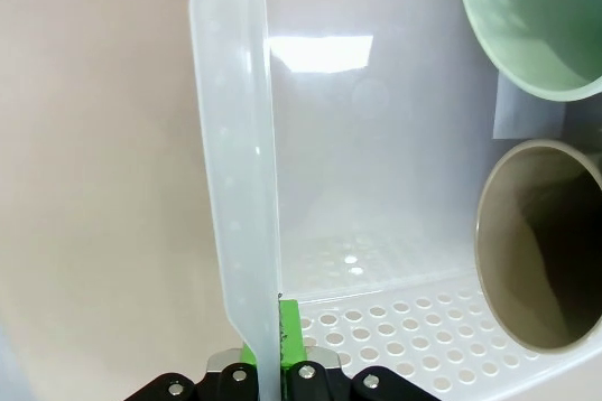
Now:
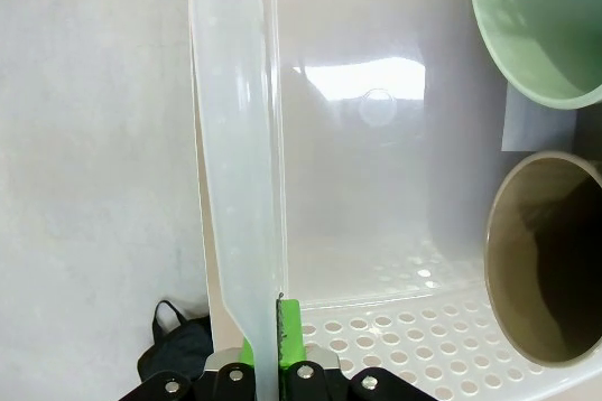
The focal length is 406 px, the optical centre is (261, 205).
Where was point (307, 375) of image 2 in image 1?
on the gripper
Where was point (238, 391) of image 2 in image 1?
on the gripper
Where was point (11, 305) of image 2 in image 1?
out of view
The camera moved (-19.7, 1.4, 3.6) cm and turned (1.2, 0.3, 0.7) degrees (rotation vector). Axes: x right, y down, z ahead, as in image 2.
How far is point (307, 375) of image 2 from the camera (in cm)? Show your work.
In image 1: it moves with the camera, so can't triangulate
Estimated depth ≈ 10.1 cm
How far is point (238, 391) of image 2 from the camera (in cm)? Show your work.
In image 1: it moves with the camera, so can't triangulate
Estimated depth ≈ 9.6 cm
